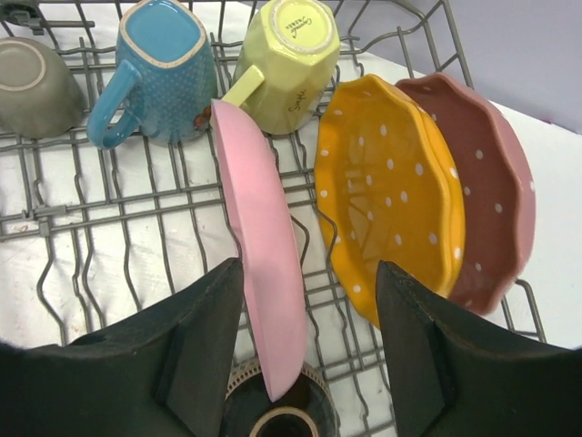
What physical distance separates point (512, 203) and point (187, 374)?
0.219 meters

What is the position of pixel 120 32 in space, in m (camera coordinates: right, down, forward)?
(-0.113, -0.124, 0.269)

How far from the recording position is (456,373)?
0.064 m

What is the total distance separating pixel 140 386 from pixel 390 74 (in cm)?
45.4

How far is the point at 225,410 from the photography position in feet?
0.992

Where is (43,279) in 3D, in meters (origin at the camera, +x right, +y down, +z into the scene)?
(-0.184, 0.046, 0.304)

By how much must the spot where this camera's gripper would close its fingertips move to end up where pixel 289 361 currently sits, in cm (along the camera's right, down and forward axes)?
(-0.7, 5.7, 5.7)

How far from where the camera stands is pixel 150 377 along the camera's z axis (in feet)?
0.217

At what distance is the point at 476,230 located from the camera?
26.2 cm

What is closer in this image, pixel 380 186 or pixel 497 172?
pixel 497 172

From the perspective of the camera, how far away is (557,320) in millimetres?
448

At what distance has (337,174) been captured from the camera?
37.0 cm

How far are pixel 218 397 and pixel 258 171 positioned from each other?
110 millimetres

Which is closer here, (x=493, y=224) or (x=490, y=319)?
(x=493, y=224)

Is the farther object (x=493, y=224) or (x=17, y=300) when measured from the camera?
(x=17, y=300)

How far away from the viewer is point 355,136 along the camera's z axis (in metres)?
0.326

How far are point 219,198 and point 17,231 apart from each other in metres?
0.164

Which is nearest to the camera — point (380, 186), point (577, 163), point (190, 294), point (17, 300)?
point (190, 294)

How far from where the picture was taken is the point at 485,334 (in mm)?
75

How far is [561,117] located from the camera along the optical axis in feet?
1.630

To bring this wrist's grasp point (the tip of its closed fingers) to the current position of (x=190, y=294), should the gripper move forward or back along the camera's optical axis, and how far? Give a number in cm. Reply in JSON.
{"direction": "back", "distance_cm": 4.2}

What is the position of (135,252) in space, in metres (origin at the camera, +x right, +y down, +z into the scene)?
(-0.134, 0.030, 0.351)

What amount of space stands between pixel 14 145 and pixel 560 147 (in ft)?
2.001

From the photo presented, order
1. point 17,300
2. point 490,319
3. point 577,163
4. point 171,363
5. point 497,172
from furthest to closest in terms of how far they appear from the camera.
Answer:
point 577,163 > point 490,319 > point 17,300 > point 497,172 > point 171,363

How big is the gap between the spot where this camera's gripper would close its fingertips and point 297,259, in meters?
0.052

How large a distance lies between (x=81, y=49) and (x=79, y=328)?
243 millimetres

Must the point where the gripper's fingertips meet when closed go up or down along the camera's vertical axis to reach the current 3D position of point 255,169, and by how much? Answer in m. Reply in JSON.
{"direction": "up", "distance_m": 0.042}
